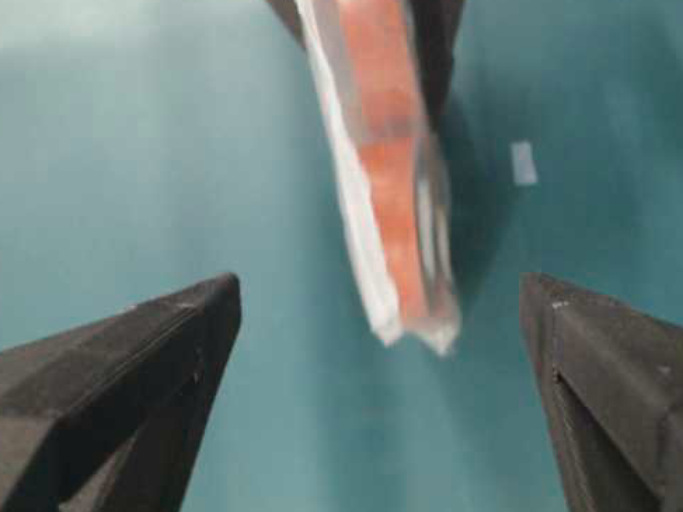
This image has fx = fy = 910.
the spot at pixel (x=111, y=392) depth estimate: 4 in
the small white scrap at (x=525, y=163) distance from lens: 15 in
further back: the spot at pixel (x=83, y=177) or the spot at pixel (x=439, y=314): the spot at pixel (x=83, y=177)
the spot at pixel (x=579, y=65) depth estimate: 15 in
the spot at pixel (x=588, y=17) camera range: 15 in
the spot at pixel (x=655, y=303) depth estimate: 15 in
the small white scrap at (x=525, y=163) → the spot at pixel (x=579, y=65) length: 2 in
